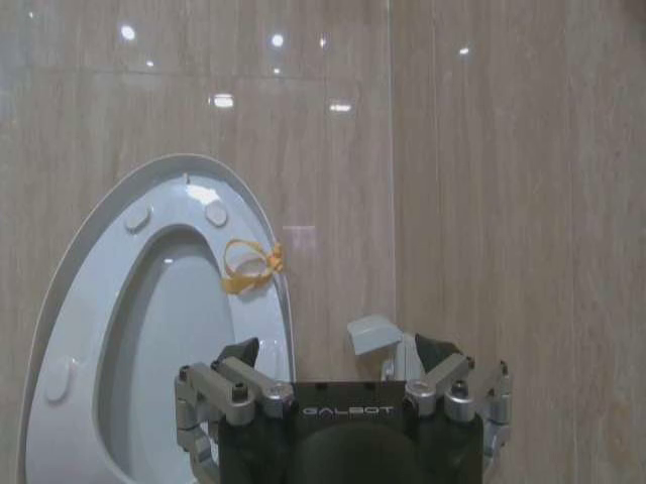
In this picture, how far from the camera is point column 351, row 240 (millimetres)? About 820 millimetres
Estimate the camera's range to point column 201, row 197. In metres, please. About 0.519 metres
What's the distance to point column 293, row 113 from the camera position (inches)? About 32.3 inches
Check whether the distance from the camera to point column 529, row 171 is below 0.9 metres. Yep
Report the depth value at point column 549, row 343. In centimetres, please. About 34.5 centimetres
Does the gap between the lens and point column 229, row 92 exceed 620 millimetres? Yep
